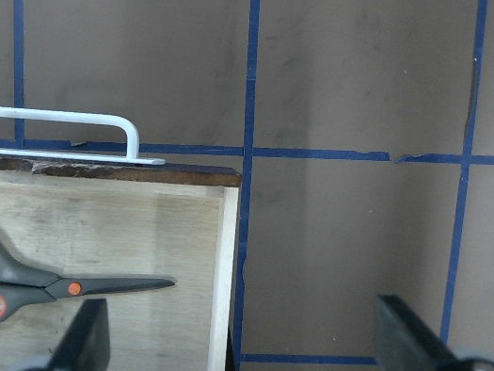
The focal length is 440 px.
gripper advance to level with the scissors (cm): 19
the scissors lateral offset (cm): left: 18
